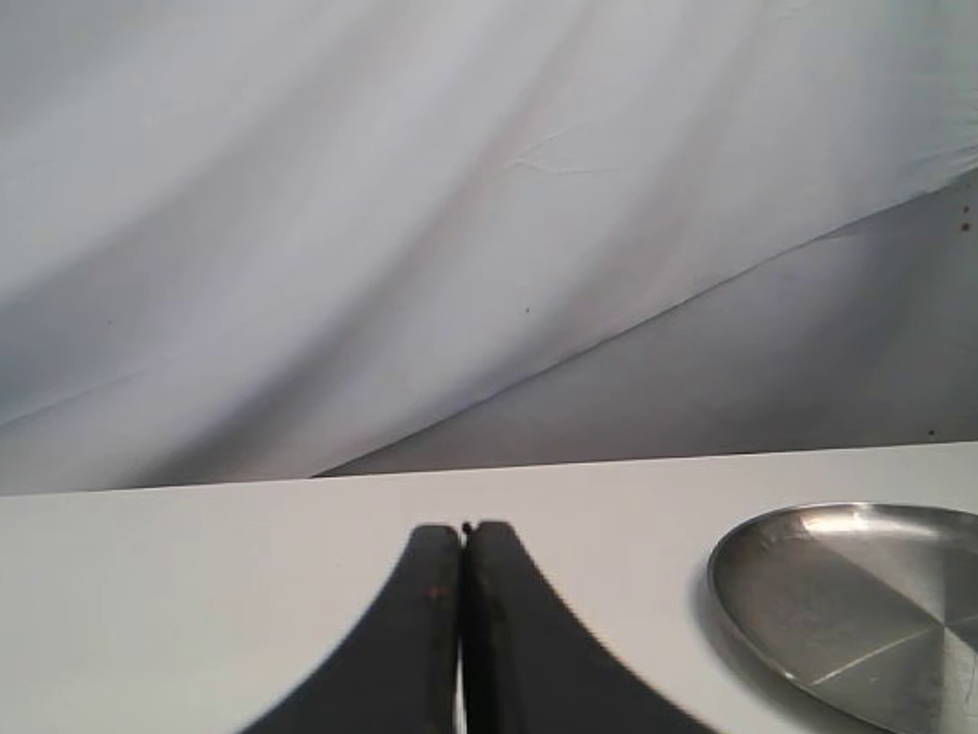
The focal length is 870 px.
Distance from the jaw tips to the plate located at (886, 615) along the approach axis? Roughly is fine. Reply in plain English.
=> Looks like 0.24 m.
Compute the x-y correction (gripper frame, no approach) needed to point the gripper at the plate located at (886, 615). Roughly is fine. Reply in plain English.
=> It's 0.19 m right and 0.17 m down.
